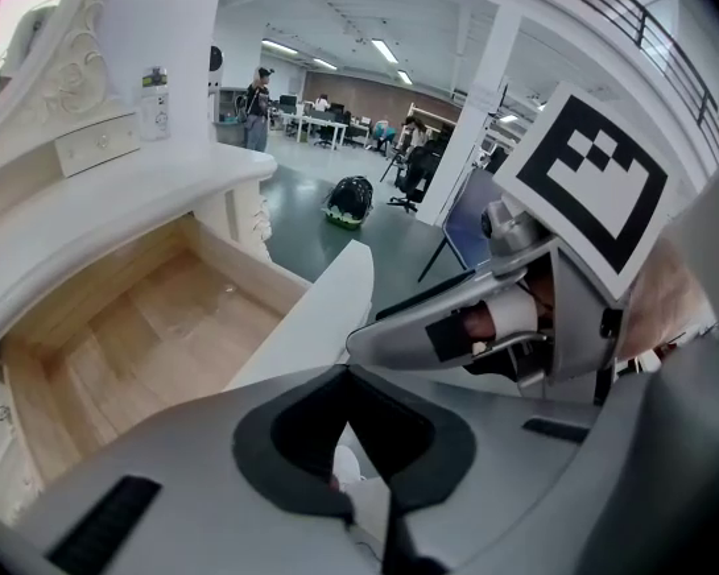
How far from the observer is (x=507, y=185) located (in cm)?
5.7

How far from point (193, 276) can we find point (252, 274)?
11.7cm

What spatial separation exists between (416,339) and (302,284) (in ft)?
0.45

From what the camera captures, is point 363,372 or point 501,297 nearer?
point 501,297

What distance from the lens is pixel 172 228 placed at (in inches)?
8.62

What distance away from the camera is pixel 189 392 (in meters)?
0.15

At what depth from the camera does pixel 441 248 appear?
118.8 cm

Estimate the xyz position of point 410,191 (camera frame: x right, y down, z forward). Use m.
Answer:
(0.688, -1.237, 2.392)

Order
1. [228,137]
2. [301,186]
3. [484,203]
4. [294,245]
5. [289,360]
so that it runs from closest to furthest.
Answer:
[289,360] < [484,203] < [294,245] < [301,186] < [228,137]

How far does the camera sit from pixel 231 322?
217 mm

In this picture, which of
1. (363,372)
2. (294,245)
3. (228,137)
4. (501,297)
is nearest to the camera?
(501,297)

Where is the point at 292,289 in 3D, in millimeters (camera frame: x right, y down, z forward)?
(-72, 3, 206)

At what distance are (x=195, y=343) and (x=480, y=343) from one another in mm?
268

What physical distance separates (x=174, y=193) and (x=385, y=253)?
56.95 inches

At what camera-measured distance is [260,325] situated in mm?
226

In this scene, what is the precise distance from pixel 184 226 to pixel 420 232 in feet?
6.68

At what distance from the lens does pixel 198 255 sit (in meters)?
0.25

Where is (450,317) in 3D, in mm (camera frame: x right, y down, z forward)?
(41, 14, 87)

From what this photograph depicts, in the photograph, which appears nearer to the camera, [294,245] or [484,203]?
[484,203]

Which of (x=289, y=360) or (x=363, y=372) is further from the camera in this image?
(x=289, y=360)

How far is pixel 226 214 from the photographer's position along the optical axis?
0.28m

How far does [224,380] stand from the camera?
0.18 meters

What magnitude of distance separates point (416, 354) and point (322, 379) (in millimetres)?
47
